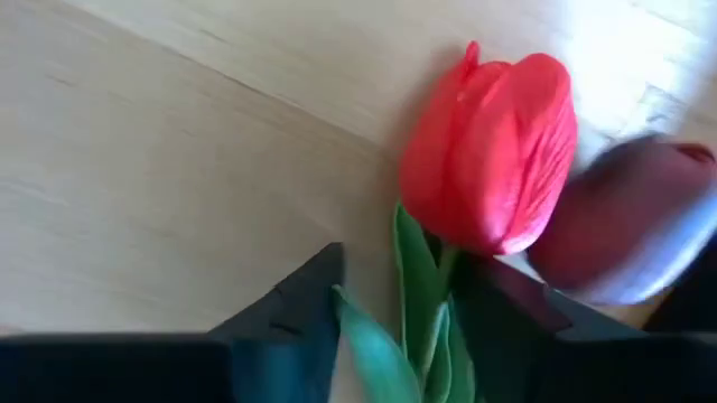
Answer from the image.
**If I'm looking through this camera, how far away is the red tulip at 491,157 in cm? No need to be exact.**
The red tulip at 491,157 is at a depth of 8 centimeters.

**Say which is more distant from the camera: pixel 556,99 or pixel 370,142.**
In this photo, of pixel 556,99 and pixel 370,142, the more distant one is pixel 370,142.

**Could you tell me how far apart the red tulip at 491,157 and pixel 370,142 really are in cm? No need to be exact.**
Between the red tulip at 491,157 and pixel 370,142, the distance is 4 centimeters.

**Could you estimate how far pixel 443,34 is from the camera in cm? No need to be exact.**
The image puts pixel 443,34 at a depth of 10 centimeters.

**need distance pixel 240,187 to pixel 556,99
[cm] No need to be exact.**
Pixel 556,99 lies at a distance from pixel 240,187 of about 8 centimeters.

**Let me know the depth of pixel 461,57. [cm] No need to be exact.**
In camera coordinates, pixel 461,57 has a depth of 10 centimeters.

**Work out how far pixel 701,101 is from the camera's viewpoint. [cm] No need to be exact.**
The distance between the lens and pixel 701,101 is 11 centimeters.

